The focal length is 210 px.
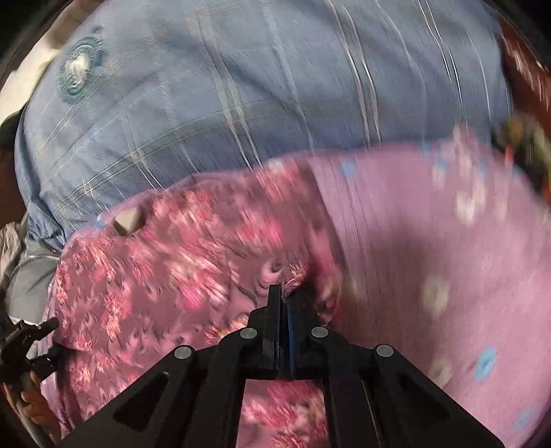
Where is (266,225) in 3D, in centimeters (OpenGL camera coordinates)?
(-1.1, 0.6, -17.9)

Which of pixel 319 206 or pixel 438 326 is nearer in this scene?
pixel 438 326

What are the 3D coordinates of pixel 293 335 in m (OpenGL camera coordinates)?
(0.006, -0.041, -0.078)

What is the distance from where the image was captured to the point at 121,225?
0.763 ft

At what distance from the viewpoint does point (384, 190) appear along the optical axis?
175mm

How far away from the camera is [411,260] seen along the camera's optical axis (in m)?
0.13

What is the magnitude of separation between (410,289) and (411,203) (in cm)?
7.7

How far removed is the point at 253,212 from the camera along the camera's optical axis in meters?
0.19

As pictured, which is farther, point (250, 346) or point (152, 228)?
point (152, 228)

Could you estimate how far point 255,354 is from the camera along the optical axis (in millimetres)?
71

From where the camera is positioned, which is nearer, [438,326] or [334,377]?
[334,377]

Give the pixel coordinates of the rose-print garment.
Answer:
(165,269)

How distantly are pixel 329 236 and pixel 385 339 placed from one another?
0.287ft

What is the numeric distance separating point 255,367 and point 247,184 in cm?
19.0

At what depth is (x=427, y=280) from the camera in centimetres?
12.1

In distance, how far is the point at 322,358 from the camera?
0.07m

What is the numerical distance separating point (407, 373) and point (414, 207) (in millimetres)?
144

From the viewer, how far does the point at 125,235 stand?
225mm
